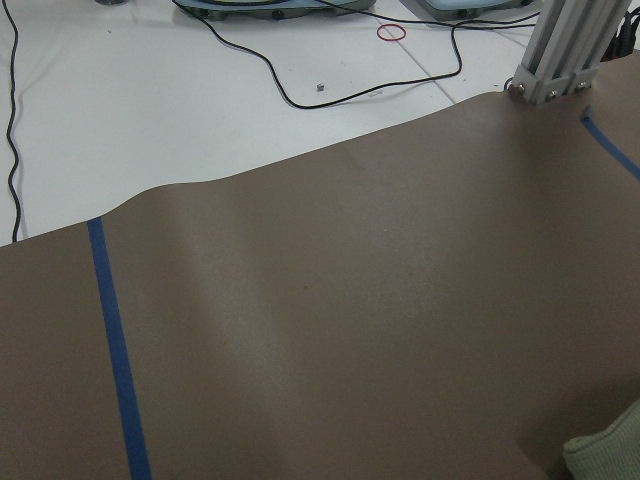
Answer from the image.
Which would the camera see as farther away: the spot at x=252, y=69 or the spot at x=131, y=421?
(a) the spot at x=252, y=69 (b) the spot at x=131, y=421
a
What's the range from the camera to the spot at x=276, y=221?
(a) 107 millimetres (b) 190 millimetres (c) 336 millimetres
c
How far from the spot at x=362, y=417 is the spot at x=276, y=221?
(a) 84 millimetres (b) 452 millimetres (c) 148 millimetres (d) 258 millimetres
c
